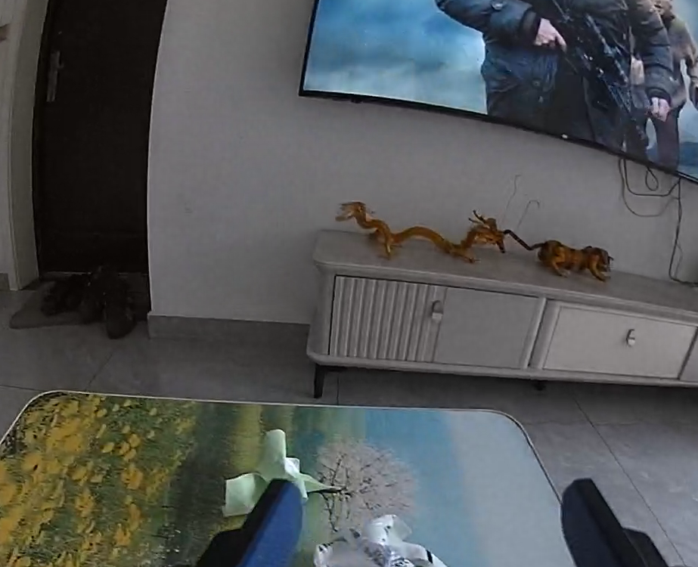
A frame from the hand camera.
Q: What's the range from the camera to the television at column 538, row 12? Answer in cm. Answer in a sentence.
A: The television at column 538, row 12 is at a depth of 112.0 cm.
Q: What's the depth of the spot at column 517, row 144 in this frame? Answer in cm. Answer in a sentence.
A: The range from the camera to the spot at column 517, row 144 is 132.3 cm.
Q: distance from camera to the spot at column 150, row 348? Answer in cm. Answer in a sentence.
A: In this image, the depth of the spot at column 150, row 348 is roughly 148.9 cm.
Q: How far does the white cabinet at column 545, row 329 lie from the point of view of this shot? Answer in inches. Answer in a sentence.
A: The camera is separated from the white cabinet at column 545, row 329 by 48.6 in.
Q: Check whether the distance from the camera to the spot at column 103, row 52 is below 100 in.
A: Yes.
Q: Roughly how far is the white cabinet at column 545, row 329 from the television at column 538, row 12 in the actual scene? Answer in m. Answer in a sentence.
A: The direct distance between the white cabinet at column 545, row 329 and the television at column 538, row 12 works out to 0.958 m.
